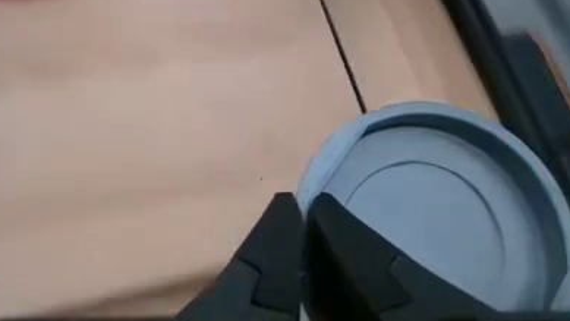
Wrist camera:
depth of the spot at pixel (104, 257) = 24.6 cm
depth of the spot at pixel (103, 249) = 24.8 cm
depth of the spot at pixel (63, 201) = 25.4 cm
